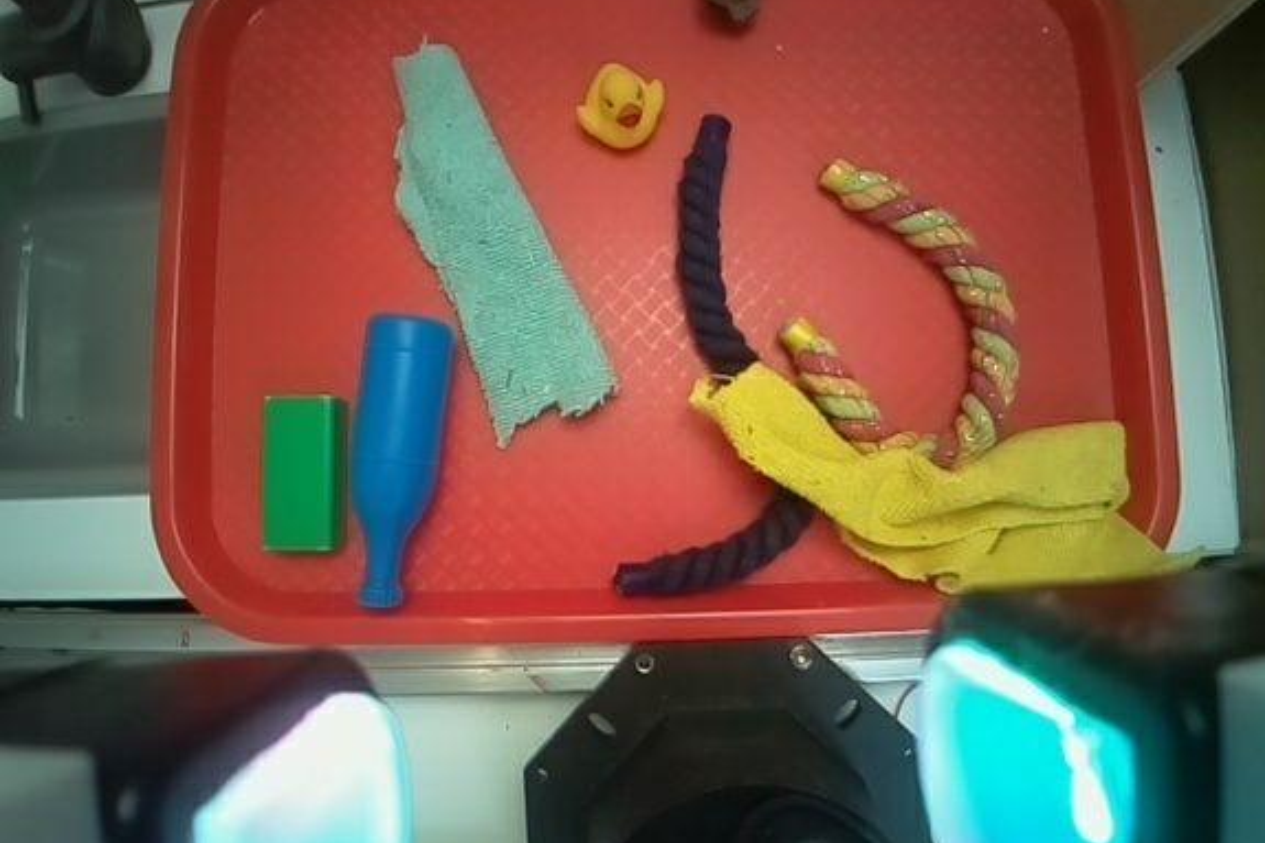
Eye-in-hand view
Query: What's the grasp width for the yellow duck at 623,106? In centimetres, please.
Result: 3.2 centimetres.
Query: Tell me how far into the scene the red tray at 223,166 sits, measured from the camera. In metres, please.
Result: 0.296 metres.
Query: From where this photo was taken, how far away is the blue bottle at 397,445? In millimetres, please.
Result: 270 millimetres.
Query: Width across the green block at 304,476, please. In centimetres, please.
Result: 3.2 centimetres.
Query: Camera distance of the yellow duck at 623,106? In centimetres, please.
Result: 29.2 centimetres.
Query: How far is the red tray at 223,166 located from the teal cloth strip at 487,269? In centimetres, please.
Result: 12.6 centimetres.
